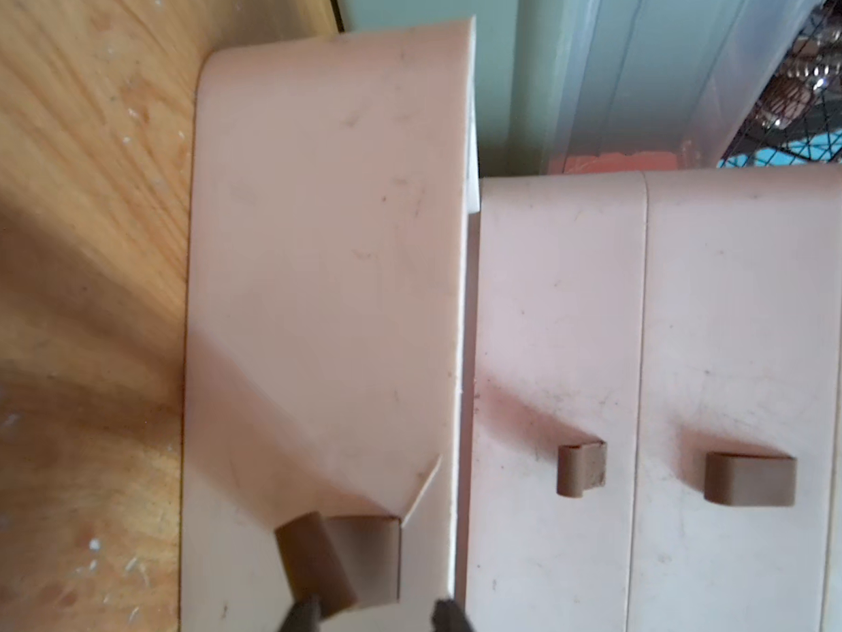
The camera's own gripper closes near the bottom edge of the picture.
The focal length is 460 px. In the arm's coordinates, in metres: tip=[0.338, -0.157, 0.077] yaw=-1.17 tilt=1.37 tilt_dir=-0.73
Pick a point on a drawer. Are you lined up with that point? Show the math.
Drawer: pixel (559, 308)
Going straight down, the gripper lands at: (122, 587)
Gap right in the image ≈ 0.150 m
Gap up in the image ≈ 0.069 m
Image right, in the arm's axes = (cos(yaw), sin(yaw)) = (cos(-1.17), sin(-1.17)) = (0.390, -0.921)
Image up, in the arm's axes = (-sin(yaw), cos(yaw)) = (0.921, 0.390)
Move = gap right × image right + gap up × image up = 0.150 × (0.390, -0.921) + 0.069 × (0.921, 0.390) = (0.122, -0.111) m
Target = tip + move = (0.338, -0.157) + (0.122, -0.111) = (0.460, -0.268) m
Length of the move = √(0.122² + (-0.111)²) = 0.165 m
Lined up (within 0.02 m)? 0.165 ≥ 0.02, so no
